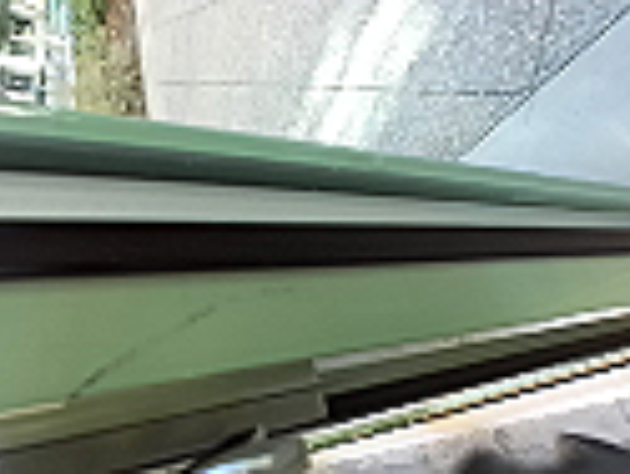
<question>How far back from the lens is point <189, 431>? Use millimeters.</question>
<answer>around 194 millimeters</answer>
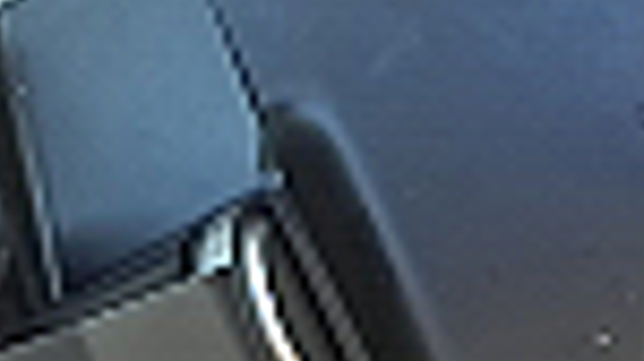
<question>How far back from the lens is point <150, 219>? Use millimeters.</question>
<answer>around 505 millimeters</answer>
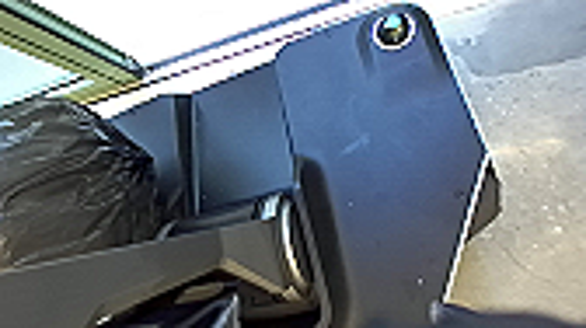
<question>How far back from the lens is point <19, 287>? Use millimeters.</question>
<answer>around 140 millimeters</answer>
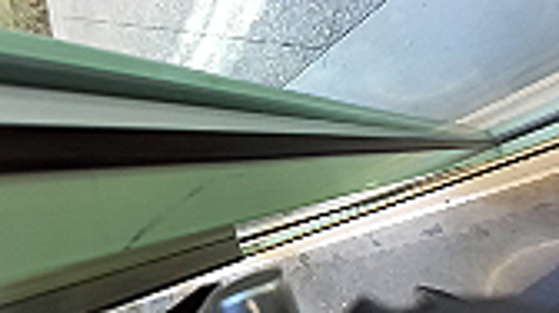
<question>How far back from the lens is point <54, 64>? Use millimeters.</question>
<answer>around 127 millimeters</answer>
